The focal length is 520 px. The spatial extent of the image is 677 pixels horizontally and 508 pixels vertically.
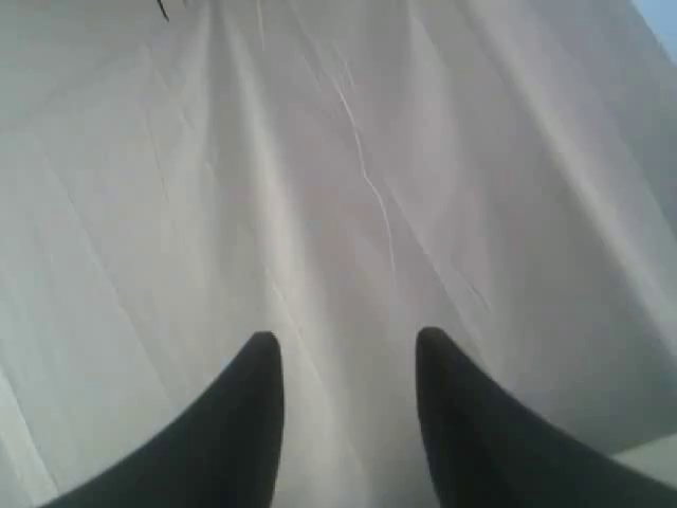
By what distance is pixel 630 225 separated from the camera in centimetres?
73.1

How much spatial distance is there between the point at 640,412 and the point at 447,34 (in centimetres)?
60.8

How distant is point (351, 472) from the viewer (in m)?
0.82

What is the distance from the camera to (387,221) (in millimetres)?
802

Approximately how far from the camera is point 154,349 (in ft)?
2.80

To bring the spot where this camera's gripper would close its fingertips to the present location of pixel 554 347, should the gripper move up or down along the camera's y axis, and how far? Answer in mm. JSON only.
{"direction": "down", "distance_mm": 134}

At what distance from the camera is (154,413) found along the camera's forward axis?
0.86m

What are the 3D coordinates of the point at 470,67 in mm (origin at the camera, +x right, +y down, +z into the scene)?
(196, -244, 775)

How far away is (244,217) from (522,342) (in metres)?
0.46

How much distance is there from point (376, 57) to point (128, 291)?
0.55 meters

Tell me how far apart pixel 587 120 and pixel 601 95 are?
37 mm

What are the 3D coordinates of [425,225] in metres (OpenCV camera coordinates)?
(0.134, -0.009, 0.792)

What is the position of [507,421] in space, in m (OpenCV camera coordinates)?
(0.025, 0.028, 0.078)

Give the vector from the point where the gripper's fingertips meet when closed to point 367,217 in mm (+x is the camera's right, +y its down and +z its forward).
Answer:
(45, -56, 687)

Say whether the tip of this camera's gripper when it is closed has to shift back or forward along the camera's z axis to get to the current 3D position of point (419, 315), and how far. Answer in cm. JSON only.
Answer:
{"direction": "forward", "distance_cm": 67.6}

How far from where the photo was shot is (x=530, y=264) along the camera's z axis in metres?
0.76

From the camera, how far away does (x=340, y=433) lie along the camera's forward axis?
825 mm

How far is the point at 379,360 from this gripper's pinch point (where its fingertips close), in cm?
71.0

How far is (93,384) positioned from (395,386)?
0.50 m

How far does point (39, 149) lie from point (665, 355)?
1.00 m

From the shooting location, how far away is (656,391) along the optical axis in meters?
0.73

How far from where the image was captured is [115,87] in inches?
33.43
